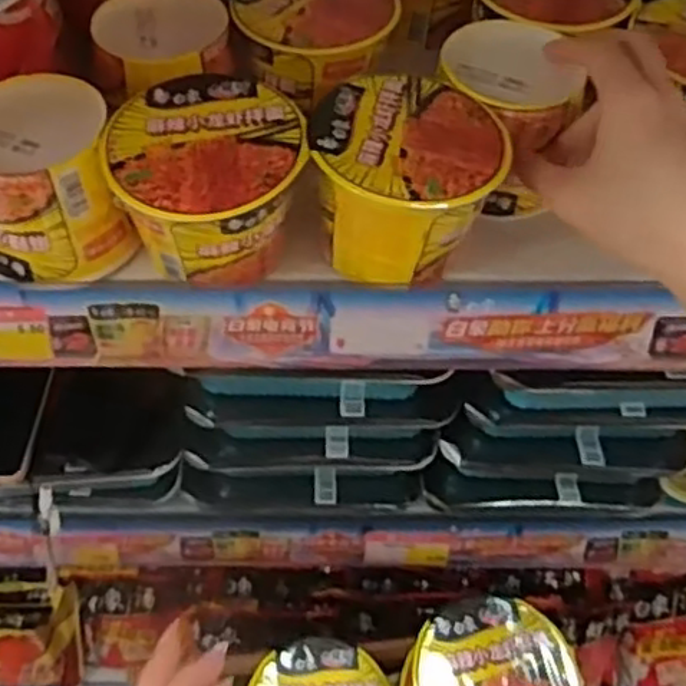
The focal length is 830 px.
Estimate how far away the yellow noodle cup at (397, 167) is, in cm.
43.2
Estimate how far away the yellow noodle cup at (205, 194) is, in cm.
42.9
